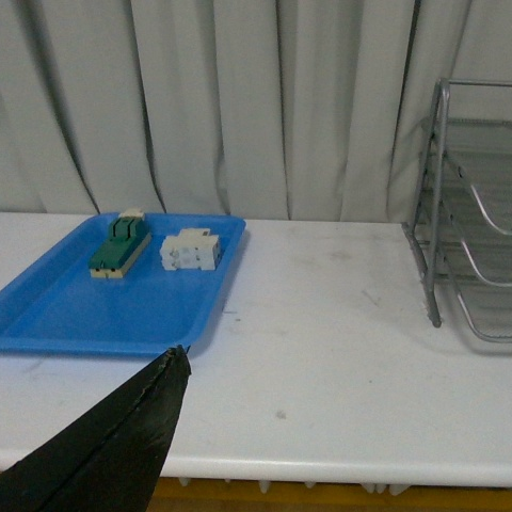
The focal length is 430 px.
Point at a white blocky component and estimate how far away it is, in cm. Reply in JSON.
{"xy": [193, 248], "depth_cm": 58.8}
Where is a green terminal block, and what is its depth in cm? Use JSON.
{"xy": [129, 235], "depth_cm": 62.5}
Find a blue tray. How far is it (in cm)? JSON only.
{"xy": [53, 309], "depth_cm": 52.9}
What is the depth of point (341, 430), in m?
0.389
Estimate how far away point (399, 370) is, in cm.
45.4
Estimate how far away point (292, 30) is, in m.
0.579
